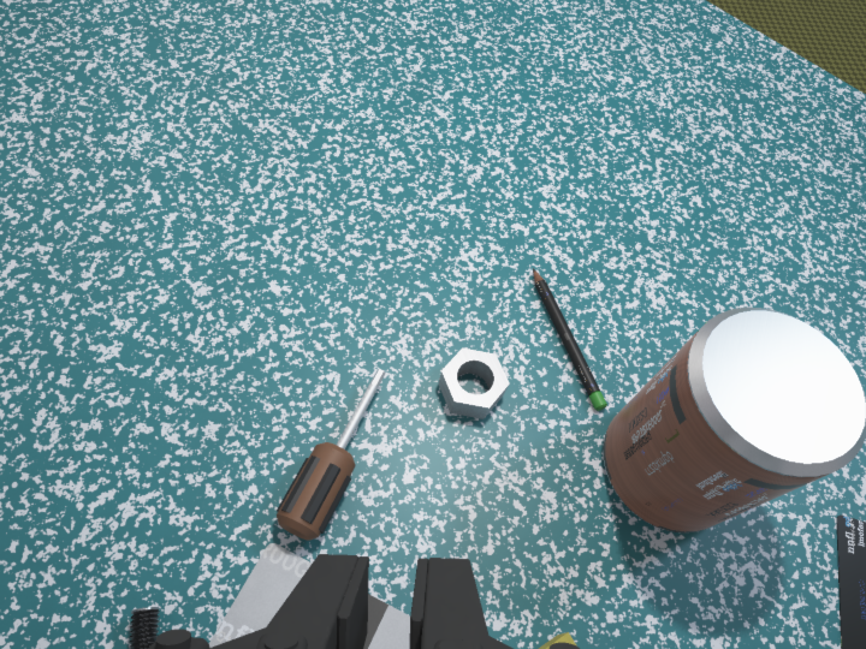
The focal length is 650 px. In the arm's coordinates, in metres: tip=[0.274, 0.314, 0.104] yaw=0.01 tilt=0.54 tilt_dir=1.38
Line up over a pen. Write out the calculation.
Pen: at (569, 343)
Spot straight below the gripper: (370, 645)
Offset right in the image ≈ 0.102 m
Offset up in the image ≈ 0.161 m
Image right, in the arm's axes = (cos(yaw), sin(yaw)) = (cos(0.01), sin(0.01)) = (1.000, 0.010)
Image up, in the arm's axes = (-sin(yaw), cos(yaw)) = (-0.010, 1.000)
Move = offset right · image right + offset up · image up = 0.102 · (1.000, 0.010) + 0.161 · (-0.010, 1.000) = (0.100, 0.162) m
New position = tip + move = (0.274, 0.314) + (0.100, 0.162) = (0.374, 0.476) m
Length of the move = √(0.100² + 0.162²) = 0.190 m
Lined up to begin with (within 0.02 m)? 0.190 ≥ 0.02, so no
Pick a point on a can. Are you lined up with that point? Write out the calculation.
Can: at (735, 422)
Spot straight below the gripper: (370, 645)
Offset right in the image ≈ 0.130 m
Offset up in the image ≈ 0.076 m
Image right, in the arm's axes = (cos(yaw), sin(yaw)) = (cos(0.01), sin(0.01)) = (1.000, 0.010)
Image up, in the arm's axes = (-sin(yaw), cos(yaw)) = (-0.010, 1.000)
Move = offset right · image right + offset up · image up = 0.130 · (1.000, 0.010) + 0.076 · (-0.010, 1.000) = (0.129, 0.077) m
New position = tip + move = (0.274, 0.314) + (0.129, 0.077) = (0.403, 0.391) m
Length of the move = √(0.129² + 0.077²) = 0.150 m
Lined up (within 0.02 m)? 0.150 ≥ 0.02, so no
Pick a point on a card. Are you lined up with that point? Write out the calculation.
Card: at (277, 585)
Spot straight below the gripper: (370, 645)
Offset right in the image ≈ -0.046 m
Offset up in the image ≈ 0.023 m
Image right, in the arm's axes = (cos(yaw), sin(yaw)) = (cos(0.01), sin(0.01)) = (1.000, 0.010)
Image up, in the arm's axes = (-sin(yaw), cos(yaw)) = (-0.010, 1.000)
Move = offset right · image right + offset up · image up = -0.046 · (1.000, 0.010) + 0.023 · (-0.010, 1.000) = (-0.046, 0.023) m
New position = tip + move = (0.274, 0.314) + (-0.046, 0.023) = (0.228, 0.337) m
Length of the move = √((-0.046)² + 0.023²) = 0.051 m
Lined up (within 0.02 m)? 0.051 ≥ 0.02, so no
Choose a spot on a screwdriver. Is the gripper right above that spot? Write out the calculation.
Screwdriver: at (322, 478)
Spot straight below the gripper: (370, 645)
Offset right in the image ≈ -0.028 m
Offset up in the image ≈ 0.068 m
Image right, in the arm's axes = (cos(yaw), sin(yaw)) = (cos(0.01), sin(0.01)) = (1.000, 0.010)
Image up, in the arm's axes = (-sin(yaw), cos(yaw)) = (-0.010, 1.000)
Move = offset right · image right + offset up · image up = -0.028 · (1.000, 0.010) + 0.068 · (-0.010, 1.000) = (-0.029, 0.068) m
New position = tip + move = (0.274, 0.314) + (-0.029, 0.068) = (0.245, 0.382) m
Length of the move = √((-0.029)² + 0.068²) = 0.074 m
Lined up (within 0.02 m)? 0.074 ≥ 0.02, so no
